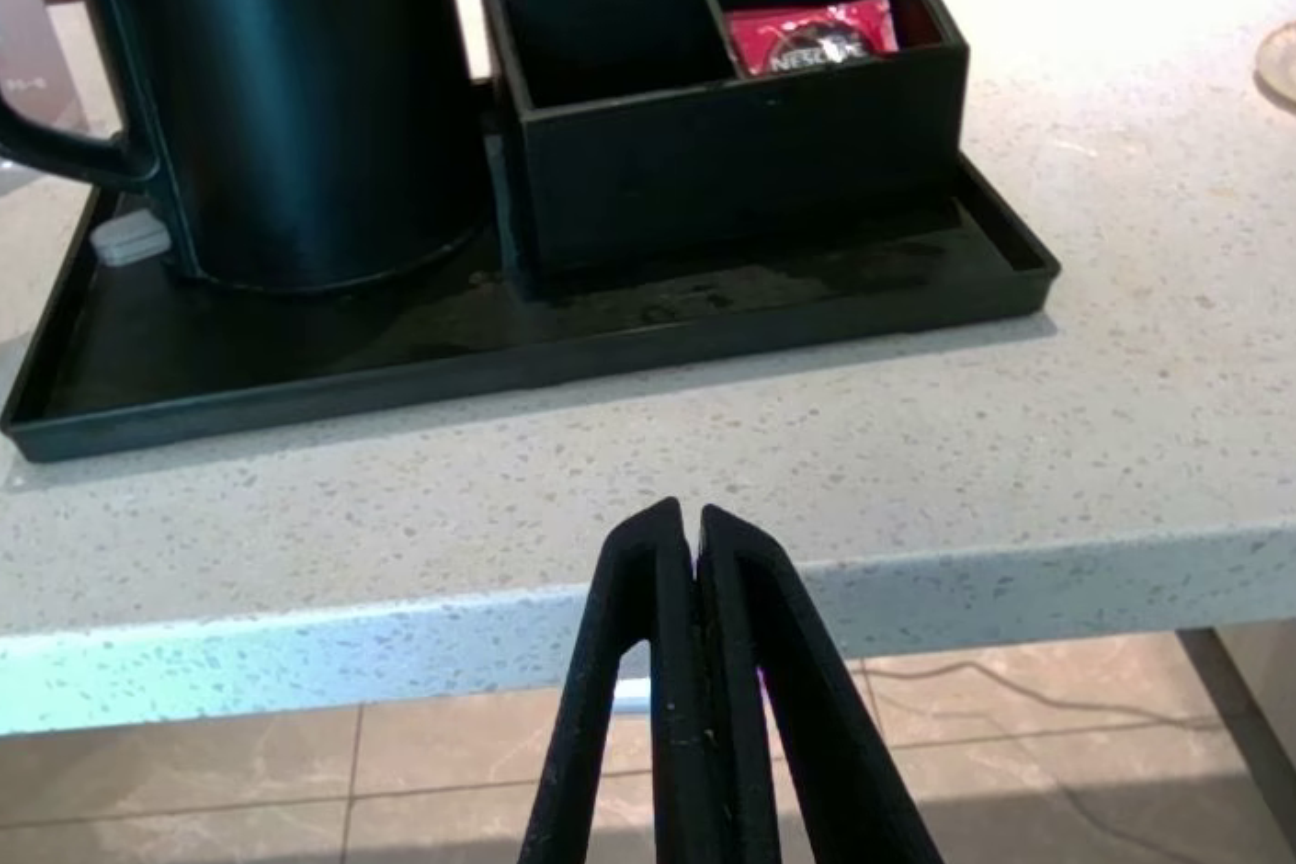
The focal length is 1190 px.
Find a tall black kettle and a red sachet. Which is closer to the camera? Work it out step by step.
Tall black kettle: at (280, 35), depth ≈ 39.9 cm
Red sachet: at (844, 21), depth ≈ 47.5 cm
Compare the depths: 39.9 < 47.5
Answer: tall black kettle
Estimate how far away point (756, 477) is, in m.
0.365
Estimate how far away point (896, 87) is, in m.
0.432
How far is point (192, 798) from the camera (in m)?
1.398
